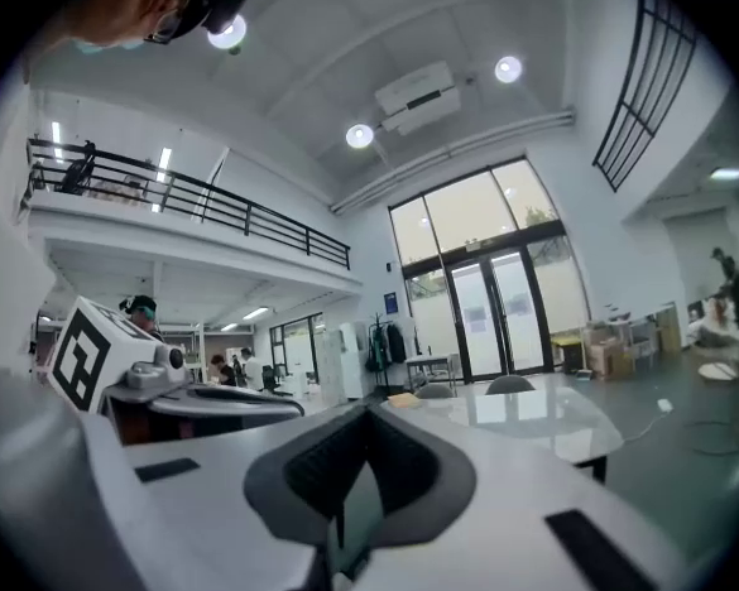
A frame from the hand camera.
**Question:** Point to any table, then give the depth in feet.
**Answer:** (533, 408), 2.1 ft

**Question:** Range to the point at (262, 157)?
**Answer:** 10.7 ft

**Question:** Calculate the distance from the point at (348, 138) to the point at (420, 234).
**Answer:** 8.5 ft

